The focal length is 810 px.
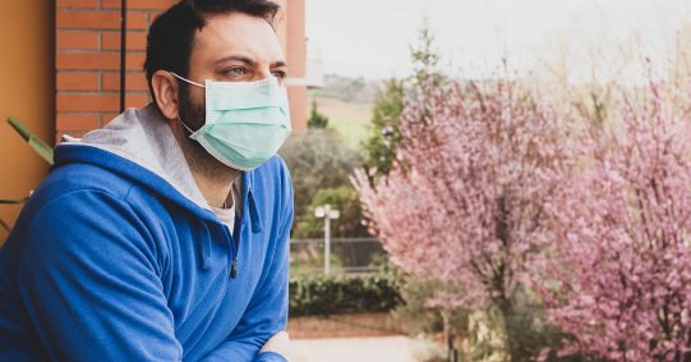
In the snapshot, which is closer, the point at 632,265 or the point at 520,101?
the point at 632,265

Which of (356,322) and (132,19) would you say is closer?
(132,19)

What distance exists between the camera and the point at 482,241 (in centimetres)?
585

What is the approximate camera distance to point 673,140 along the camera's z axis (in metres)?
4.13

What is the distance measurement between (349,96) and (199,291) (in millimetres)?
12404

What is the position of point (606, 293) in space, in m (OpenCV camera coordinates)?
(1.36, 0.59, 4.26)

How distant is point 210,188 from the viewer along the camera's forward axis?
3.58ft

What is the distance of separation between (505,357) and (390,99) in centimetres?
747

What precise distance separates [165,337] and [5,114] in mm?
1773

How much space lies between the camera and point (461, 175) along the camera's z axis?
605 centimetres

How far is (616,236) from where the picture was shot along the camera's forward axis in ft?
13.5

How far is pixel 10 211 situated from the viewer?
8.08ft

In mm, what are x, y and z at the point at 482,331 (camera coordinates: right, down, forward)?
(1060, 1169, 6311)

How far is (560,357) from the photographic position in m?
5.09

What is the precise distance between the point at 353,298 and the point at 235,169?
835 centimetres

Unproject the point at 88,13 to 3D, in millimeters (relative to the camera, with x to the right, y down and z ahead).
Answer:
(-743, -484, 2343)

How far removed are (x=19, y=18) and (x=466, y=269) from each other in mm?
4283

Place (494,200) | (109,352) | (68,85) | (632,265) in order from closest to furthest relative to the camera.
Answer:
(109,352), (68,85), (632,265), (494,200)

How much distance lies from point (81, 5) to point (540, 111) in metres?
4.43

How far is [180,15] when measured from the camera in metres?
1.04

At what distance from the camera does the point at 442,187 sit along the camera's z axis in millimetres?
6215

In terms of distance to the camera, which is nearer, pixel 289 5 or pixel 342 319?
pixel 342 319

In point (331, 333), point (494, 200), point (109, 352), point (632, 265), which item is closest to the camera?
point (109, 352)
